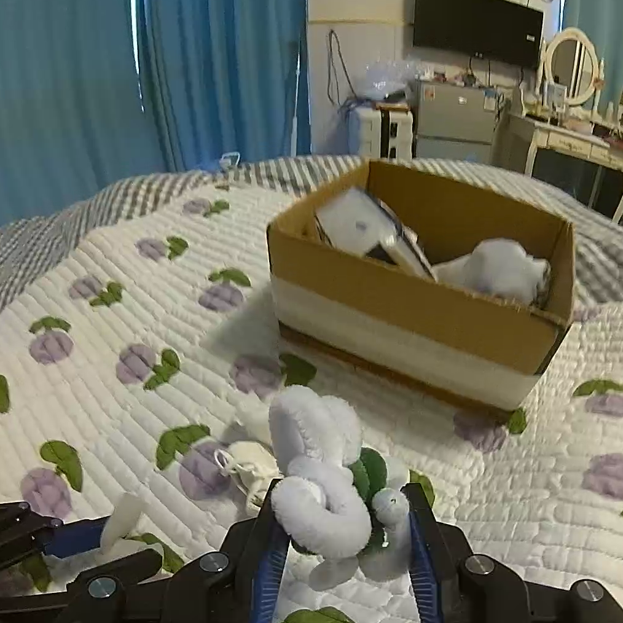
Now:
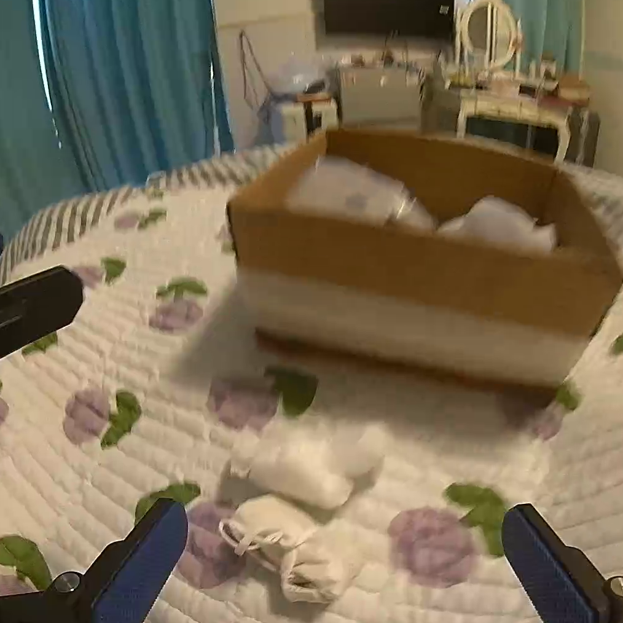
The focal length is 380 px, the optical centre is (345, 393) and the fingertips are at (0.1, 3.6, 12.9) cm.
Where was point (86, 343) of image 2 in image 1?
[144, 306]
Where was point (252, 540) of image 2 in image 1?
[233, 466]
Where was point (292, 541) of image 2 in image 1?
[260, 473]
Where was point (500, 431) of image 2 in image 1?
[448, 437]
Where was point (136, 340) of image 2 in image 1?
[185, 312]
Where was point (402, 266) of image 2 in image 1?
[386, 294]
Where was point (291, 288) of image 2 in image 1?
[305, 296]
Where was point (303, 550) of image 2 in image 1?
[266, 482]
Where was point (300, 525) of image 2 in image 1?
[268, 464]
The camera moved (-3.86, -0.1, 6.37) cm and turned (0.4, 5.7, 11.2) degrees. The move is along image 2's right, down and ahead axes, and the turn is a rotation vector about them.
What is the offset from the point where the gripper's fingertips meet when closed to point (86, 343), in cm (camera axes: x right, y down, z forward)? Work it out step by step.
Same point in image 1: (144, 306)
Lens distortion: too large to triangulate
Depth: about 25.8 cm
Right of the camera: about -21.4 cm
Down from the camera: about -4.1 cm
Offset = (right, down, depth) - fingertips = (-21.4, -4.1, 25.8) - (0.1, 3.6, 12.9) = (-21.5, -7.7, 12.9) cm
Is that point where the fingertips would close? no
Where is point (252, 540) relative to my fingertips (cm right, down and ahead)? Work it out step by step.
Same point in image 1: (233, 466)
Lens distortion: too large to triangulate
Depth: about 14.2 cm
Right of the camera: about -3.8 cm
Down from the camera: about 5.9 cm
Offset = (right, down, depth) - fingertips = (-3.8, 5.9, 14.2) - (0.1, 3.6, 12.9) = (-3.9, 2.3, 1.3) cm
Is that point where the fingertips would close? no
